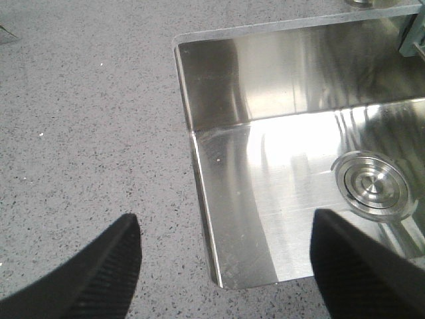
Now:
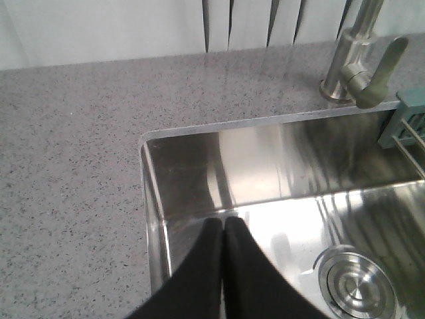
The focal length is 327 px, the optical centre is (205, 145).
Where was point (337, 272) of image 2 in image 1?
[353, 173]
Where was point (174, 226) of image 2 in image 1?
[203, 137]
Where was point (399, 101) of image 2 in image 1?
[421, 4]
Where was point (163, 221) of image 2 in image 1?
[192, 132]
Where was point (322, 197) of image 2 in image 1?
[340, 111]
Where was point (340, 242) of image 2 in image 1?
[356, 149]
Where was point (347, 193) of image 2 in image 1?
[366, 108]
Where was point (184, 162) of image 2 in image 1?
[213, 68]
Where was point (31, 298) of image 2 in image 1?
[93, 153]
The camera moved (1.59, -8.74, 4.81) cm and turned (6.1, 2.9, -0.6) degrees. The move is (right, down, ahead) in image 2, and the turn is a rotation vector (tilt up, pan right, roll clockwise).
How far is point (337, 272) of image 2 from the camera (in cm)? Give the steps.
In image 1: (353, 173)
Lens distortion: small
With the camera's turn undone = (353, 173) rotated by (-6.1, -2.9, 0.6) degrees = (335, 209)
Disparity in y = 209 - 272 = -63 px
Pixels from centre = 209 - 145 = 64 px
Depth = (focal length * move down - pixels from centre * move ahead) / disparity = (327 * (-8.74) - 64 * 4.81) / (-63) = (-2857.98 - 307.84) / (-63) = -3165.82 / (-63) = 50.3 cm
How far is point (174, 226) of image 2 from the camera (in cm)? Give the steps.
In image 1: (203, 137)
Lens distortion: small
With the camera's turn undone = (203, 137) rotated by (-6.1, -2.9, 0.6) degrees = (186, 172)
Disparity in y = 172 - 226 = -54 px
Pixels from centre = 172 - 145 = 27 px
Depth = (focal length * move down - pixels from centre * move ahead) / disparity = (327 * (-8.74) - 27 * 4.81) / (-54) = (-2857.98 - 129.87) / (-54) = -2987.85 / (-54) = 55.3 cm
